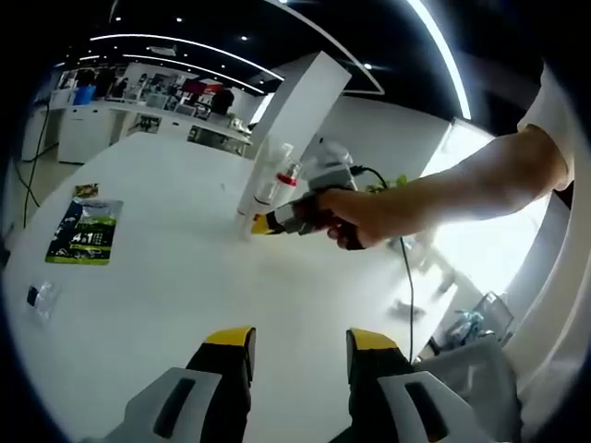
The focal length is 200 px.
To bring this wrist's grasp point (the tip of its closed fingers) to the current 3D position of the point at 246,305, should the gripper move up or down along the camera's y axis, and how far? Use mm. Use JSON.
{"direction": "down", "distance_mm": 30}

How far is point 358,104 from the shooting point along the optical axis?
2.783 meters

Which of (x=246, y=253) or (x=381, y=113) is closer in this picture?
(x=246, y=253)

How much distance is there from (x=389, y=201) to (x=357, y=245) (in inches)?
3.30

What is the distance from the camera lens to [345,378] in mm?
201

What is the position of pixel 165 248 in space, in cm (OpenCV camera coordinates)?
(-19.4, 1.0, 22.9)

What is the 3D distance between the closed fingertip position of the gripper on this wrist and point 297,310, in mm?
157

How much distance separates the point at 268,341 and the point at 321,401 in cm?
9.5

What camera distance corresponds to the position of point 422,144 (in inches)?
80.98

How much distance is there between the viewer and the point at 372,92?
249.8 centimetres

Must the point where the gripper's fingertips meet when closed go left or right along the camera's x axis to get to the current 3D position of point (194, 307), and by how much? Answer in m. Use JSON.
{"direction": "left", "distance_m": 0.120}

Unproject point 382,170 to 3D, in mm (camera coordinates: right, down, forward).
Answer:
(1136, -1014, 2479)

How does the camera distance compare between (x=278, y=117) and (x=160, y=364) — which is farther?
(x=278, y=117)

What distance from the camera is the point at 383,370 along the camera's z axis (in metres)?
0.064

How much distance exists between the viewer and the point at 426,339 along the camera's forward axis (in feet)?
1.198

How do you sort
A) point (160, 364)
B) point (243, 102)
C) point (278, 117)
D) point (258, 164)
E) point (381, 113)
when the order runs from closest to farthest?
point (160, 364), point (258, 164), point (278, 117), point (381, 113), point (243, 102)

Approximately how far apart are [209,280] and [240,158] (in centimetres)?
95.9

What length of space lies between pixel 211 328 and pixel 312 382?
128 millimetres

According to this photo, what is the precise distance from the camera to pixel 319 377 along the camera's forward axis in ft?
0.625

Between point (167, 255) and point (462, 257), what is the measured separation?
7.998 feet

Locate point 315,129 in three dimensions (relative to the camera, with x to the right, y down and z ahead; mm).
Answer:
(194, -1702, 2618)

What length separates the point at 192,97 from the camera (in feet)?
9.909

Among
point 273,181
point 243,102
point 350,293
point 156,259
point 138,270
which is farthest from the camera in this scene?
point 243,102

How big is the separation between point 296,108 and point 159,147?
2.333m

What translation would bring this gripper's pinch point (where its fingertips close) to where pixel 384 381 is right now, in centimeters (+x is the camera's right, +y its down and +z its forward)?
(3.4, 0.2, -6.9)

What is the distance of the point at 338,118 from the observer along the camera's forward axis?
10.056ft

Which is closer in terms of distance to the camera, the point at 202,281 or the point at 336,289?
the point at 202,281
